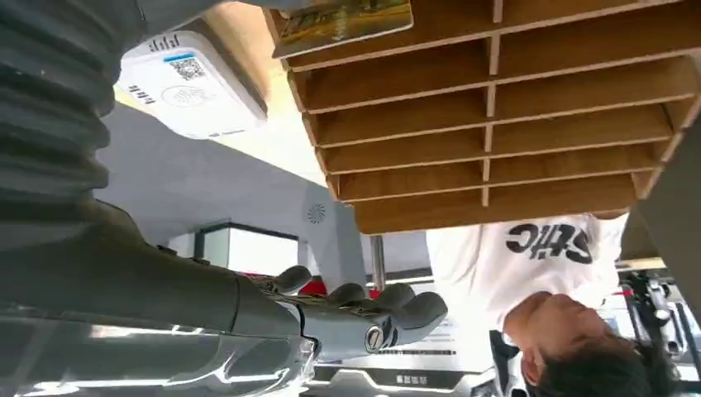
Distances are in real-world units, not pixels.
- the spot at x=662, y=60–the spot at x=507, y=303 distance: 62 centimeters.
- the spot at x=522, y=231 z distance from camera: 72 centimeters.
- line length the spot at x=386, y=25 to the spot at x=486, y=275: 68 centimeters.
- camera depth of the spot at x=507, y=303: 72 centimeters.
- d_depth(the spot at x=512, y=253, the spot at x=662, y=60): 53 centimeters.
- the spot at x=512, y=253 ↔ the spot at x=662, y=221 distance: 45 centimeters.
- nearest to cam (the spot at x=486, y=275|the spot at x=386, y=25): The spot at x=386, y=25.
